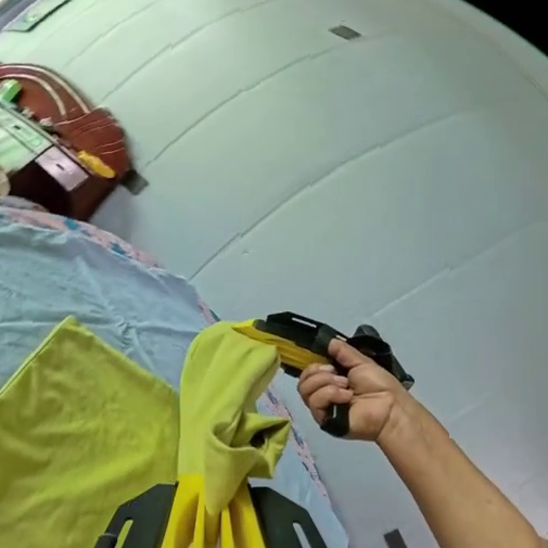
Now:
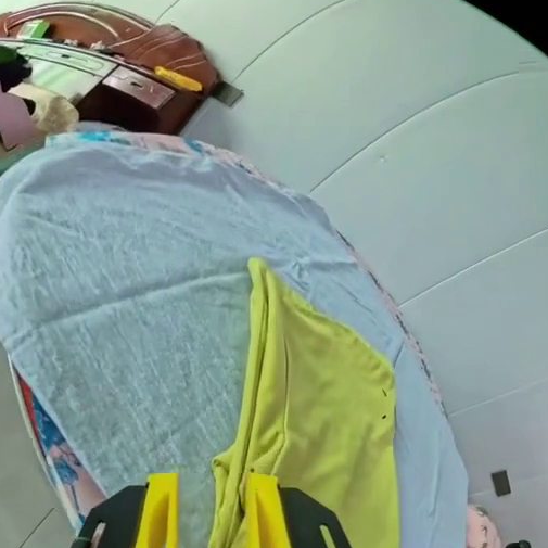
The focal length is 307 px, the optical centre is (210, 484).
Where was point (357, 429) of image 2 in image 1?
[141, 461]
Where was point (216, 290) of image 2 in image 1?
[7, 331]
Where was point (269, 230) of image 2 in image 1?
[107, 295]
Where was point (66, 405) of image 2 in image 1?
out of view
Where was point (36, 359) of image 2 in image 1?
out of view
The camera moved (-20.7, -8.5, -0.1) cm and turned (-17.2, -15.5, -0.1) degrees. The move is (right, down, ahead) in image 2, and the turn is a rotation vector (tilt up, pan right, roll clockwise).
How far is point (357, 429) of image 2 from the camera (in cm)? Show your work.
Match in image 1: (141, 461)
Lens distortion: too large to triangulate
Depth by eye ≈ 43.8 cm
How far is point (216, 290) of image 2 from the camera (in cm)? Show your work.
Match in image 1: (7, 331)
Lens distortion: too large to triangulate
Depth by eye ≈ 34.3 cm
